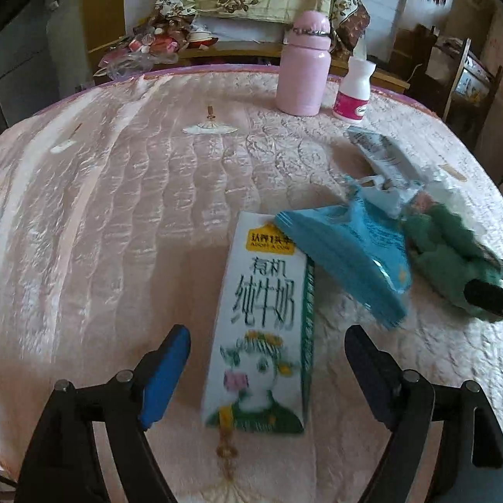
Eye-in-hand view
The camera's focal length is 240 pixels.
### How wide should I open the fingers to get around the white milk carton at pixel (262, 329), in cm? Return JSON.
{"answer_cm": 4.6}

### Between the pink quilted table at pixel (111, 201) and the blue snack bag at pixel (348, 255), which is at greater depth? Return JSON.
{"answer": "pink quilted table"}

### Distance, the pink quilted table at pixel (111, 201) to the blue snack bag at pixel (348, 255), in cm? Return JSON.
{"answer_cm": 21.1}

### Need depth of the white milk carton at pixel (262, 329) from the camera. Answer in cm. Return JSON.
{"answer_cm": 10.8}

